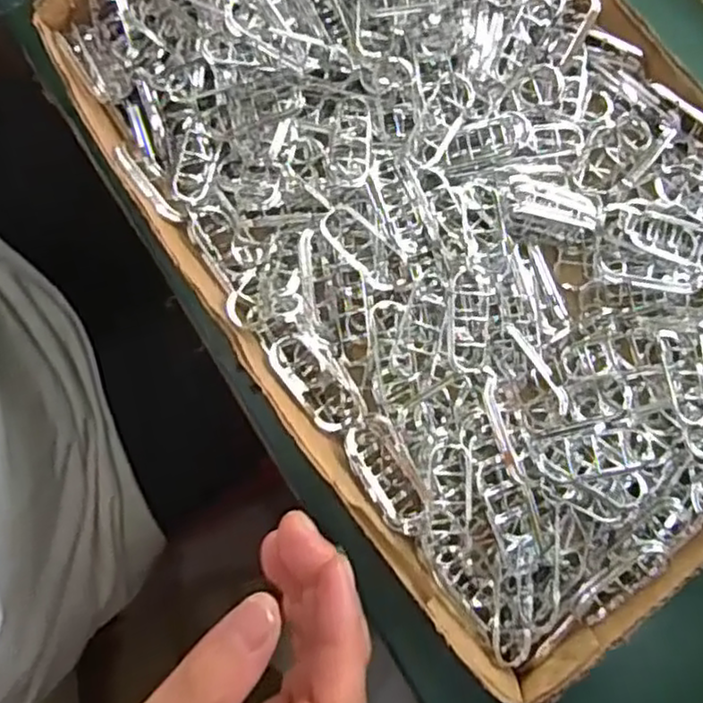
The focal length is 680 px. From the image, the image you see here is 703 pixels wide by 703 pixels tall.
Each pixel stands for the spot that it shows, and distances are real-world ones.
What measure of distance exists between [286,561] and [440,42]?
251 mm

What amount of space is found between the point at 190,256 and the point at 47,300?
218 mm

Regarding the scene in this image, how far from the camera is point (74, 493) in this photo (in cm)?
48.2

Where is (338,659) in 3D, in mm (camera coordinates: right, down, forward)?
(-1, 102, 266)

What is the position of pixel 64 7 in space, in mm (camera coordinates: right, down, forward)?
(-151, -188, 366)

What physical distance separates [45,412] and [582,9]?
403 millimetres

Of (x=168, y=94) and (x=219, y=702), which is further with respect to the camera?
(x=168, y=94)

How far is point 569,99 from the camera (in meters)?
0.33

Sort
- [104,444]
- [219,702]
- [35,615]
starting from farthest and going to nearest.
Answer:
[104,444] > [35,615] > [219,702]

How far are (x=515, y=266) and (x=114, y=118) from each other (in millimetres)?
224

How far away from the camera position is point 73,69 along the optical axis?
1.180 feet

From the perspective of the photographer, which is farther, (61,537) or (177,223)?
(61,537)

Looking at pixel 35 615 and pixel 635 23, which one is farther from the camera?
pixel 35 615

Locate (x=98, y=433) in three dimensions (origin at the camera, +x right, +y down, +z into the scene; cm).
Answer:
(-16.2, 4.6, 51.0)

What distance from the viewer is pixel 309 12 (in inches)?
13.64

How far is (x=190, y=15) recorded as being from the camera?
35.1cm

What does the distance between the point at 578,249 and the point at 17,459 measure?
34.1 cm

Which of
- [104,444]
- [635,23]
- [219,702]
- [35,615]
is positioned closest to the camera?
[219,702]

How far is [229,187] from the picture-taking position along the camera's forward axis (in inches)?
14.28

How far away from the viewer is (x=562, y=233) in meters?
0.34

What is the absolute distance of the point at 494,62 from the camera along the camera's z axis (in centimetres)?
33.8

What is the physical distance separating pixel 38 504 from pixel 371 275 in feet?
0.83

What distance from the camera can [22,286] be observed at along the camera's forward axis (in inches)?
20.05
